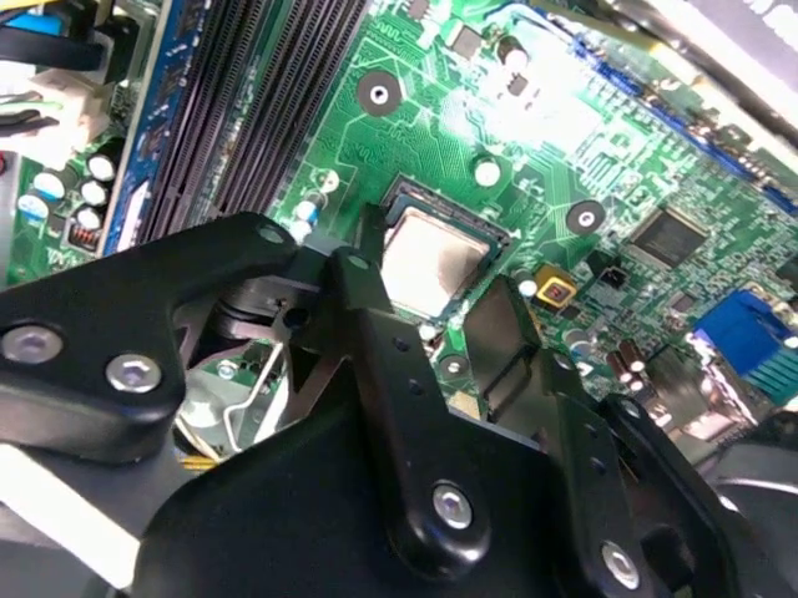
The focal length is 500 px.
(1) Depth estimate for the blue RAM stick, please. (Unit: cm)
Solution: approximately 10.5 centimetres
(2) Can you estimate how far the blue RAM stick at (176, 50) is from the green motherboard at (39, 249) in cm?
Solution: approximately 9.5 centimetres
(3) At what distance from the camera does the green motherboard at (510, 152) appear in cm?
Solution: approximately 14.3 centimetres
